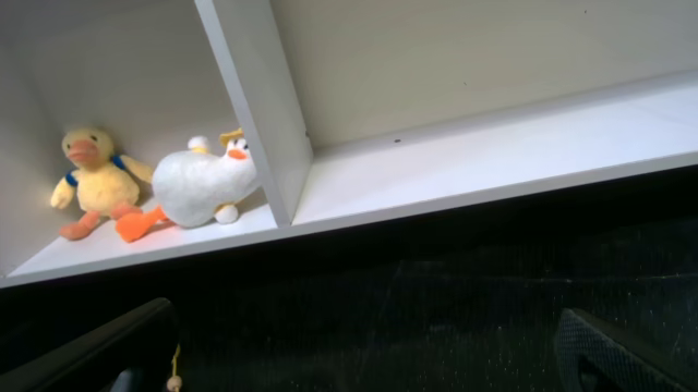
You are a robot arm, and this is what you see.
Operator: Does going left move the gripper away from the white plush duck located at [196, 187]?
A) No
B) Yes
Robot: A
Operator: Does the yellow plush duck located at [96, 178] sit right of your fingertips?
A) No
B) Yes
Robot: A
